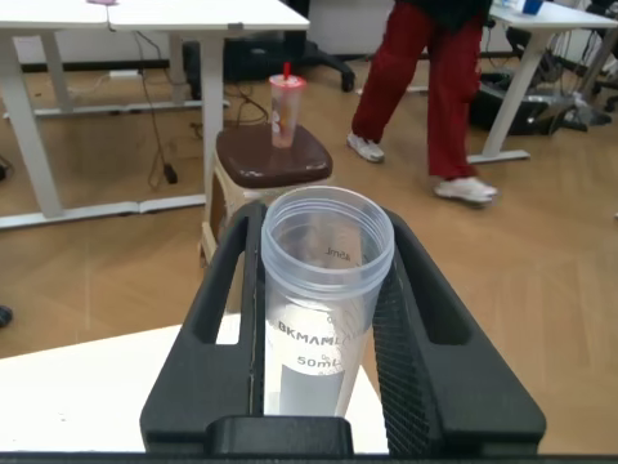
(1) Distance of the surface at column 56, row 179 from the lens? Reply in plain English.
Solution: The z-distance from the camera to the surface at column 56, row 179 is 1.68m.
(2) farther from camera: the surface at column 125, row 282 than the surface at column 478, row 239?
Solution: no
(3) So which is further, the surface at column 471, row 191 or the surface at column 14, row 200? Reply in plain English.
Solution: Of the surface at column 471, row 191 and the surface at column 14, row 200, the camera is farther from the surface at column 471, row 191.
